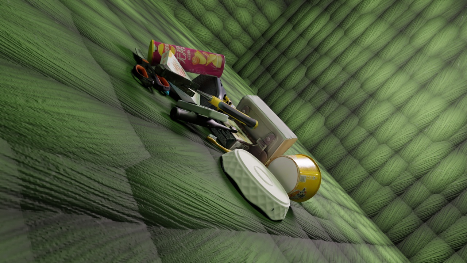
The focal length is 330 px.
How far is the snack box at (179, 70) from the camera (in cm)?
88.9
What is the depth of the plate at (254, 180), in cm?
79.1
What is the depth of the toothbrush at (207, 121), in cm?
80.7
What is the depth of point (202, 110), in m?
0.796
